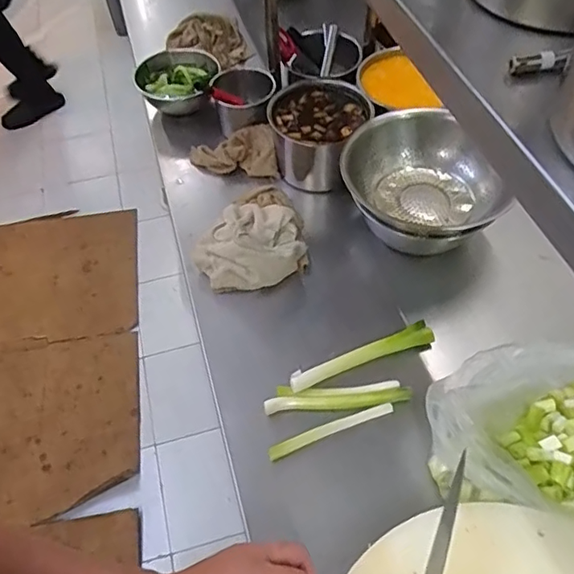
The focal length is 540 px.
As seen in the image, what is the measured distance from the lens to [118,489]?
1.523m

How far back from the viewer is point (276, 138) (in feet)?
3.016

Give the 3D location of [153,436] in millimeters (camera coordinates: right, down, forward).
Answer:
(-398, 443, 1596)

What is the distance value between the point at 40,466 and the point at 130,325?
50.7cm

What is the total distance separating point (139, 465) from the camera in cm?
155.1

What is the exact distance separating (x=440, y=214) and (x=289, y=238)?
24.2cm

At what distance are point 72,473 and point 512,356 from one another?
136.2cm

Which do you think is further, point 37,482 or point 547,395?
point 37,482

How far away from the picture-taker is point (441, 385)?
0.648 meters

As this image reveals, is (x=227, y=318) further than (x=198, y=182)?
No

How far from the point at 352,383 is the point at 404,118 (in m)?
0.427

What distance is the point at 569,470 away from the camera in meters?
0.598

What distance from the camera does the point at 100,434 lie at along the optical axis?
1624mm

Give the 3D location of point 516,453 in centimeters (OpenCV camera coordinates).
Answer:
(26.1, 18.9, 61.5)

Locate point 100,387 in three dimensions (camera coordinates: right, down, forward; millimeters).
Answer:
(-584, 317, 1684)

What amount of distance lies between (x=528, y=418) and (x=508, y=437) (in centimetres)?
4.2

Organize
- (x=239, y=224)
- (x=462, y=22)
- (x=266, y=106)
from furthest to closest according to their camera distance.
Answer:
(x=266, y=106) > (x=239, y=224) > (x=462, y=22)

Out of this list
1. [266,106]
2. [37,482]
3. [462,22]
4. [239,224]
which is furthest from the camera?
[37,482]

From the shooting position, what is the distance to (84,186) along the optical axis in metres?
2.196

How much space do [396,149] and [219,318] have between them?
1.318ft

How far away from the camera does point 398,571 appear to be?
0.510 metres

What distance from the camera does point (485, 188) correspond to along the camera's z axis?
81.4cm
